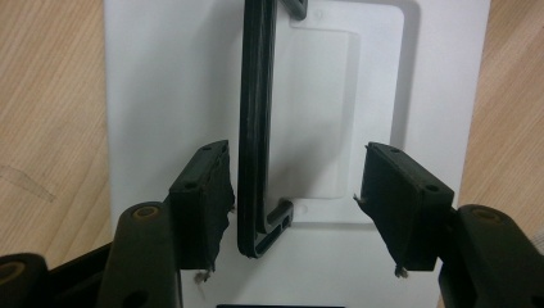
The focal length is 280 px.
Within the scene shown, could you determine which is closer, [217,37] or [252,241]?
[252,241]

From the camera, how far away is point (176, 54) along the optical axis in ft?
0.47

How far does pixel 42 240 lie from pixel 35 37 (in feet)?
0.38

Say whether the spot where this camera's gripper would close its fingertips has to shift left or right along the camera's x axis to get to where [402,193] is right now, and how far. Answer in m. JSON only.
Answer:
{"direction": "right", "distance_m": 0.028}

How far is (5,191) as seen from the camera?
161 mm

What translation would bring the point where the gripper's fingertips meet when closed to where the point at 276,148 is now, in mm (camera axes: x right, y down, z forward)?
(-7, -11, 37)

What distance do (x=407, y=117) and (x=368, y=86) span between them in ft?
0.09

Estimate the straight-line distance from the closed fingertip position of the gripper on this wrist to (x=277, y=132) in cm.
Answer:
4.2

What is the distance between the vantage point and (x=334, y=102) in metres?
0.15

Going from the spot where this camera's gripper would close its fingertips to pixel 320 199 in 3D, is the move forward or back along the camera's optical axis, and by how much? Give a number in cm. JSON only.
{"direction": "forward", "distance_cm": 4.1}

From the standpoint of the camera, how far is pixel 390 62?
5.75 inches

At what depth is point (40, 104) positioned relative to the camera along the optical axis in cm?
15.4

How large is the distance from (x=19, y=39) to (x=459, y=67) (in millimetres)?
233

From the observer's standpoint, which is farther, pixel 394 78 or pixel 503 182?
pixel 503 182

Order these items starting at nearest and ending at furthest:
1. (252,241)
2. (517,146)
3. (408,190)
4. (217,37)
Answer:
(408,190)
(252,241)
(217,37)
(517,146)

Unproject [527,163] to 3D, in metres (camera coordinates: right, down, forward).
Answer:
(0.153, 0.006, 0.166)

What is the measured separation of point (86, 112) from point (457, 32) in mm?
203

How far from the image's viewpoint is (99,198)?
0.537ft

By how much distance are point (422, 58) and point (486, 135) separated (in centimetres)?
6.5

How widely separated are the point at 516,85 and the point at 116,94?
222mm

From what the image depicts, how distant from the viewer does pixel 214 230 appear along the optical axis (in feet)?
0.28

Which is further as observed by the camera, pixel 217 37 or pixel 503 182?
pixel 503 182

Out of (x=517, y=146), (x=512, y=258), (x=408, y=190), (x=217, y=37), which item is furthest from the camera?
(x=517, y=146)

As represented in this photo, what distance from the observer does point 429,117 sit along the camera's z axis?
0.15 meters

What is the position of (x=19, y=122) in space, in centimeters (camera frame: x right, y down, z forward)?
(-14.2, -1.8, 15.5)

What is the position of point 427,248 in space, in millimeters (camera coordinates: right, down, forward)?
(42, 26, 75)

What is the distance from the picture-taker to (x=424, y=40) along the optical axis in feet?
0.47
